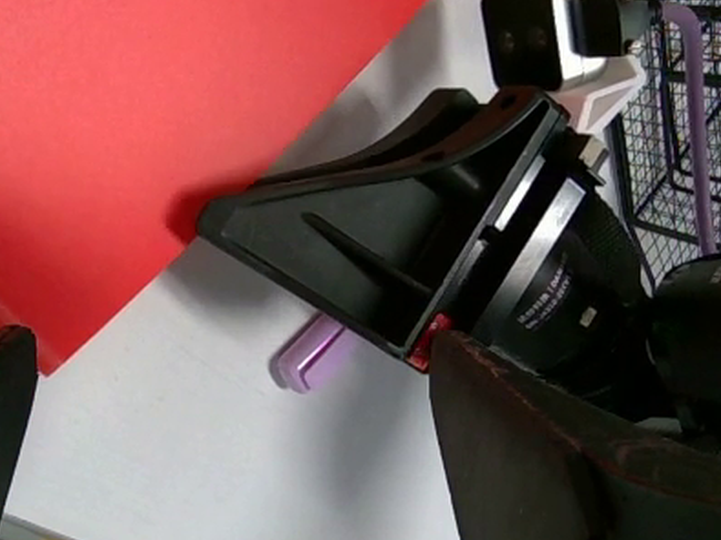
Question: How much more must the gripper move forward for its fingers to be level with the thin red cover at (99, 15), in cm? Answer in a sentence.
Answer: The approach depth from the fingertips to the thin red cover is about 10.4cm.

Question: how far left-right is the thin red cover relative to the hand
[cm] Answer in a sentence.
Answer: In the left-right direction, the thin red cover is displaced from the claw by 4.0cm left.

